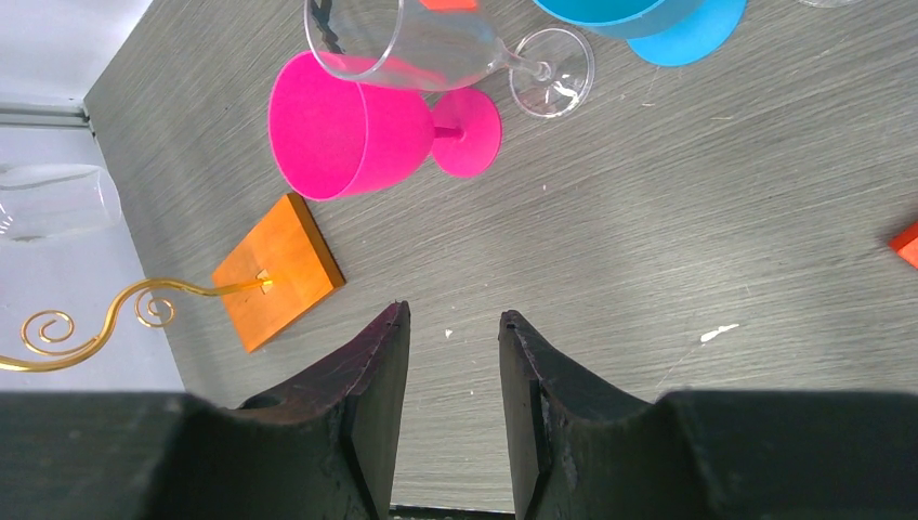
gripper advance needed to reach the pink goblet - 18.3cm
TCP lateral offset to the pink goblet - 6.9cm left
